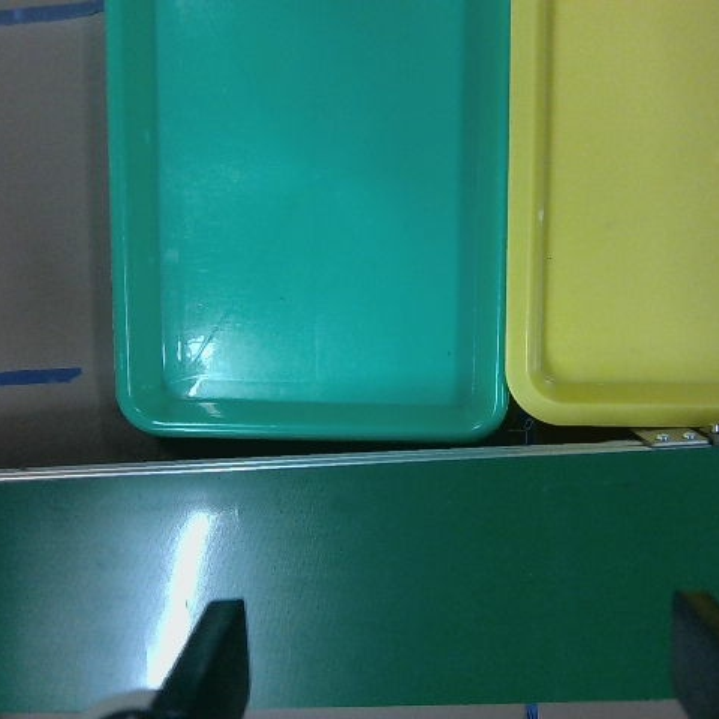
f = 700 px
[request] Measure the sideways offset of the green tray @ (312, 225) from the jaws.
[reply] Left: 7.2 cm.
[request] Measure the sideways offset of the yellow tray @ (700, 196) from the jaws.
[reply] Right: 17.4 cm.
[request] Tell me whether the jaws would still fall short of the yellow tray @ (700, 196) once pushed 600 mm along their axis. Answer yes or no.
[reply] No.
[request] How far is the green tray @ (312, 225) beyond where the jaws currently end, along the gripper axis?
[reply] About 30.9 cm.
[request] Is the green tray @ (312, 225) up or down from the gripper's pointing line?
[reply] Up.
